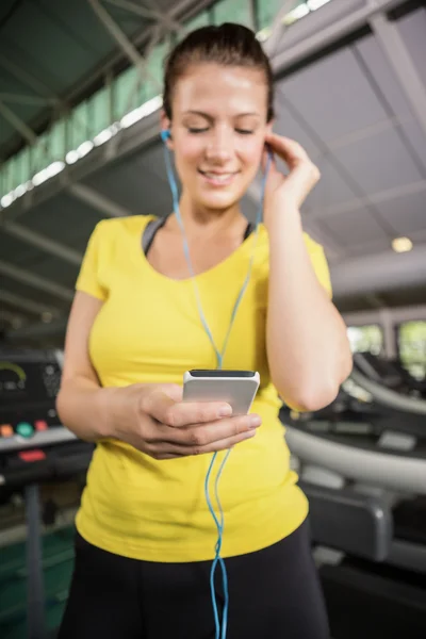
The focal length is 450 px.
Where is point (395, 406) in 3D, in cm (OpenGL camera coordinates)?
(144, -68, -358)

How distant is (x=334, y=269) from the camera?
4.96 meters

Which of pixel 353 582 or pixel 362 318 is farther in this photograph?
pixel 362 318

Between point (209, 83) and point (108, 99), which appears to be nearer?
point (209, 83)

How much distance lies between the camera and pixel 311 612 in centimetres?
63

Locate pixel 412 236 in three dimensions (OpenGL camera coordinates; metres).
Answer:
(3.54, 1.46, -8.05)

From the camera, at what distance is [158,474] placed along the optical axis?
2.04ft

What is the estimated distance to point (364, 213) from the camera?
7.61 m

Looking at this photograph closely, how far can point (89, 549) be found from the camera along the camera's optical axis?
26.0 inches

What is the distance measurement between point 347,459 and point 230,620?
0.99 meters

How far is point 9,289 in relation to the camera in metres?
12.3

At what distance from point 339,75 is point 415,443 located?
4034 mm

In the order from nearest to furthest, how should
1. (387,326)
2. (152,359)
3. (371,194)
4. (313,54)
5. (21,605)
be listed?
(152,359) < (21,605) < (313,54) < (371,194) < (387,326)

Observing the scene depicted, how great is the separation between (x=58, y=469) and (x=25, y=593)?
1124mm

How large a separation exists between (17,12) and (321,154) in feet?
15.6

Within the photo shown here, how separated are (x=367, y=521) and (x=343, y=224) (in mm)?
7424

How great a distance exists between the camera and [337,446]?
157cm

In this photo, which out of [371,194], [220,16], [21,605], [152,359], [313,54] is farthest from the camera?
[371,194]

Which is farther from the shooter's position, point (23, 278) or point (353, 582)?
point (23, 278)

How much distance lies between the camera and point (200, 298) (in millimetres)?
670

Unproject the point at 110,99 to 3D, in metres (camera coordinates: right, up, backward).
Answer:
(-1.70, 3.64, -7.50)

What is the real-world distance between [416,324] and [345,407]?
6.21m

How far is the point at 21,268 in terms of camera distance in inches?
443
